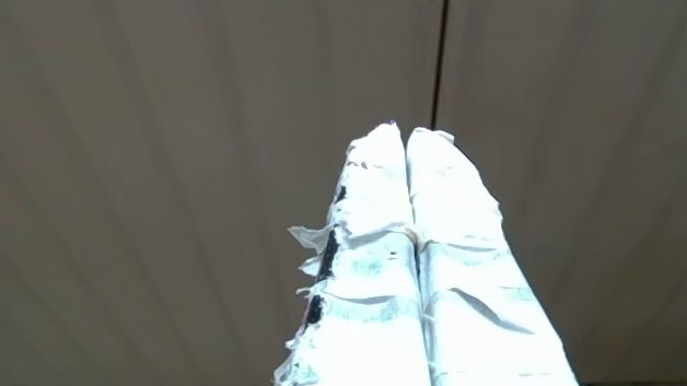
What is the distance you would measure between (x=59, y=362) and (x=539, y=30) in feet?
1.758

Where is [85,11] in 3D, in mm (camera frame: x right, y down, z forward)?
(-110, -78, 305)

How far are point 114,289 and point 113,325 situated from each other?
6.8cm

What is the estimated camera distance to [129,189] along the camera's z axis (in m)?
0.415

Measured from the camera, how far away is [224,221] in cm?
44.5

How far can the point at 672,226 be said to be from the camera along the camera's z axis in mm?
454

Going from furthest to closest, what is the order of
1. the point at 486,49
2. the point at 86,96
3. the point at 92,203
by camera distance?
the point at 92,203
the point at 86,96
the point at 486,49

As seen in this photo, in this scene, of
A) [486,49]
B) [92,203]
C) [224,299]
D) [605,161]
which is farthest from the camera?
[224,299]

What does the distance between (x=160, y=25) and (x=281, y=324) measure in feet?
1.067

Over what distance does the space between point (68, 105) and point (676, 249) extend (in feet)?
1.286

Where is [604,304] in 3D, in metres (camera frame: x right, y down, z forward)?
(0.203, 0.087, 0.553)

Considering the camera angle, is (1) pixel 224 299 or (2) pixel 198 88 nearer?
(2) pixel 198 88

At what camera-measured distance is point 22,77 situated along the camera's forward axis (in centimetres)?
33.9

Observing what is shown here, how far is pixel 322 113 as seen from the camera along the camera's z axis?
0.359m

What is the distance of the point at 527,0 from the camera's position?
300mm

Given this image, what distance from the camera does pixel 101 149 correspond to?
15.09 inches

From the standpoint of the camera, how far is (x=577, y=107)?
357 millimetres

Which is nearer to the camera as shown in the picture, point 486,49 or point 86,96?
point 486,49

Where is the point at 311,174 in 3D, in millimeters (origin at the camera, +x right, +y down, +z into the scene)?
(-18, -11, 403)

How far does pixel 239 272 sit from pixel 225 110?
0.573 feet

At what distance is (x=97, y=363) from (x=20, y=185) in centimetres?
28.9

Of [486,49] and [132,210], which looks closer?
[486,49]

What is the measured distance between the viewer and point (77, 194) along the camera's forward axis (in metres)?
0.420
